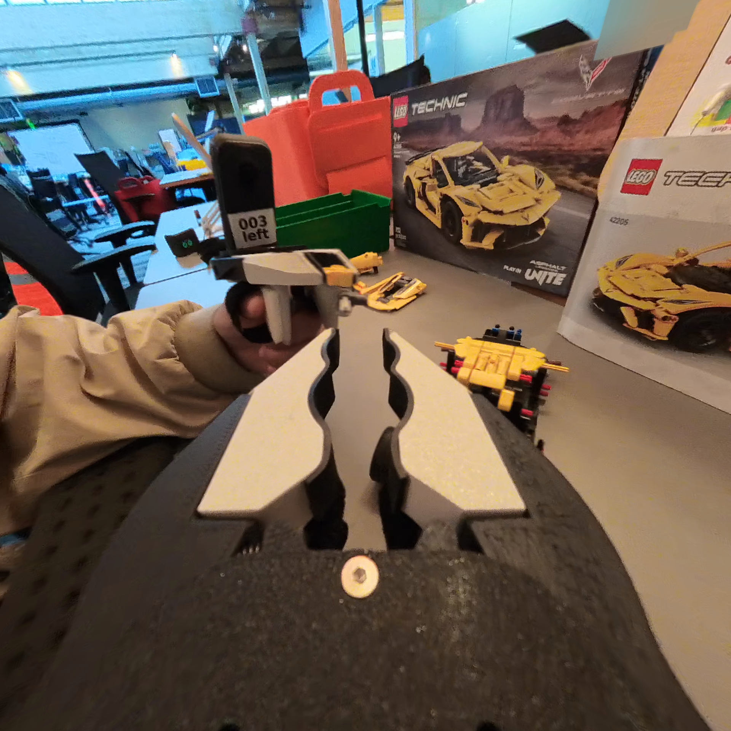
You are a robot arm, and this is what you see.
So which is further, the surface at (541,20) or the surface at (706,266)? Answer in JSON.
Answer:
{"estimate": "surface at (541,20)"}
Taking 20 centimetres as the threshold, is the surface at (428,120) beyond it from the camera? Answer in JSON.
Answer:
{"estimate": true}
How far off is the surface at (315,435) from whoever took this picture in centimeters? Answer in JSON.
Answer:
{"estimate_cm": 8.0}
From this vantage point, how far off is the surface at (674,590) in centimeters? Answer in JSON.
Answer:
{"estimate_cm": 17.4}
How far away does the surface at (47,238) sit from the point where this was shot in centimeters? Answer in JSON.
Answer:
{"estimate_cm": 110.9}
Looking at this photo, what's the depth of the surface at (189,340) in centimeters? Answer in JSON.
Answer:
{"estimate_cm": 28.8}
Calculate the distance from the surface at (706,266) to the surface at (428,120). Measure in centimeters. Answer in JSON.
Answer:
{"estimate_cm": 44.2}
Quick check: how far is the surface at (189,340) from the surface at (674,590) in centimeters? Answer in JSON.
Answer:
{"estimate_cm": 39.0}
